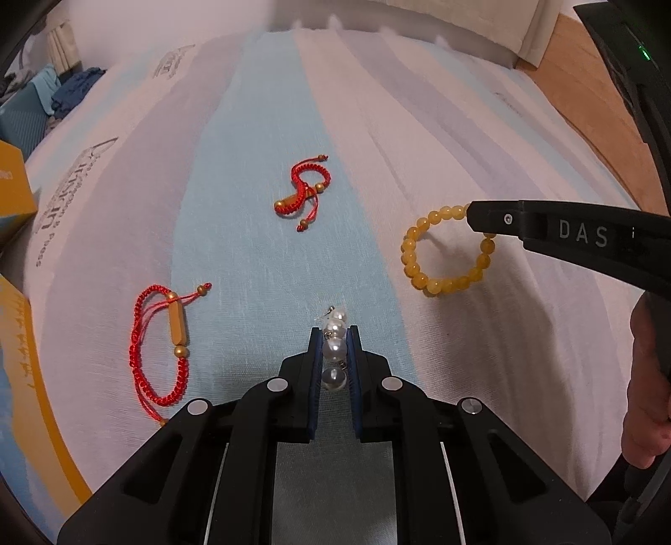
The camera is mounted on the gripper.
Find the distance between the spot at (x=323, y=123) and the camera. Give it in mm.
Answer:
273 millimetres
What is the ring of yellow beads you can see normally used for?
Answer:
Wearing on the wrist as jewellery
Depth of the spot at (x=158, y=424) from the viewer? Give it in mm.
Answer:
103 millimetres
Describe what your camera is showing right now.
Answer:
Black gripper jaws are at a small piece of pearl-like jewellery on a striped fabric, with two red cord bracelets and a yellow beaded bracelet nearby and a hand at the right edge.
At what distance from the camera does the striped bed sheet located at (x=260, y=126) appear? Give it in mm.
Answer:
262 millimetres
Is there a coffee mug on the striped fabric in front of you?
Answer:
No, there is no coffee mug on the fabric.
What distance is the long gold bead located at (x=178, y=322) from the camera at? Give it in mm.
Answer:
131 millimetres
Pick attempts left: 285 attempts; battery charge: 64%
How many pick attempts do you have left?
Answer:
I have 285 pick attempts left.
